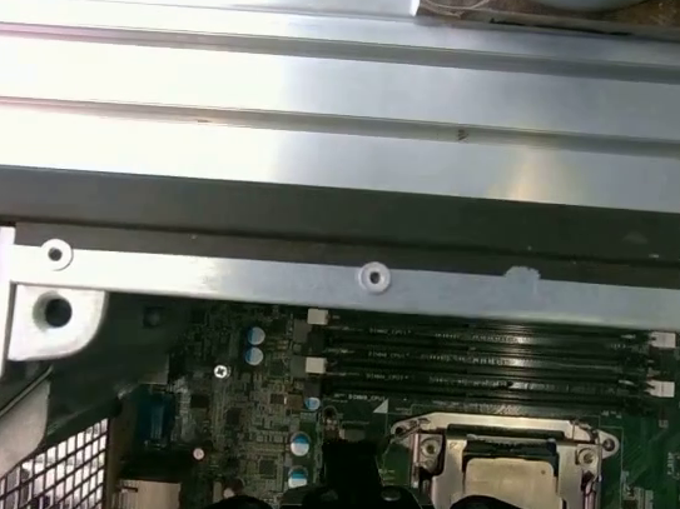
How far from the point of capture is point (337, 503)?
0.355ft

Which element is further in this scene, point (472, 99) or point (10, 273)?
point (472, 99)

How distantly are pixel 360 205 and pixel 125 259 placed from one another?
3.7cm

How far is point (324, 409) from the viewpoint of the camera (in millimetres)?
220

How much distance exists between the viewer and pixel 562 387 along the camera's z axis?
0.739 feet

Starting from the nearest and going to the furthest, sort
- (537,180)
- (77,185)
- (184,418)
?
(77,185) < (184,418) < (537,180)

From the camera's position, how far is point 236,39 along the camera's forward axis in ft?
0.846

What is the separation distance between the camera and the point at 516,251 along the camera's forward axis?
3.07 inches

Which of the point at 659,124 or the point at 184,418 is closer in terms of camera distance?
the point at 184,418

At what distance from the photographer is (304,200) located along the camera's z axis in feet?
0.252

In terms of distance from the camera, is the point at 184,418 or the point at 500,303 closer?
the point at 500,303

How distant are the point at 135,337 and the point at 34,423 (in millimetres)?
45

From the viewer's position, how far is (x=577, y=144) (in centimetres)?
26.5

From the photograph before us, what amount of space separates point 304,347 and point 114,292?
13.6 cm

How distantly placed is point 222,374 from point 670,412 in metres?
0.204

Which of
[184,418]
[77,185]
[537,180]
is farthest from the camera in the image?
[537,180]

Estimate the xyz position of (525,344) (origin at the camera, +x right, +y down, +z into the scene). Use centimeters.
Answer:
(8.3, 4.1, 22.6)

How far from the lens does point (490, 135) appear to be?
265 mm

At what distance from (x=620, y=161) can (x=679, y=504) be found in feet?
0.543

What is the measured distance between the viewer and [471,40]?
26.5cm

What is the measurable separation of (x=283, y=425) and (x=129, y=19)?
8.62 inches

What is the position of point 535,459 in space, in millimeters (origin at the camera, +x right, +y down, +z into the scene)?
(85, 90, 217)

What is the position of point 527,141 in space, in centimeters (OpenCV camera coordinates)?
(9.8, -5.9, 26.5)
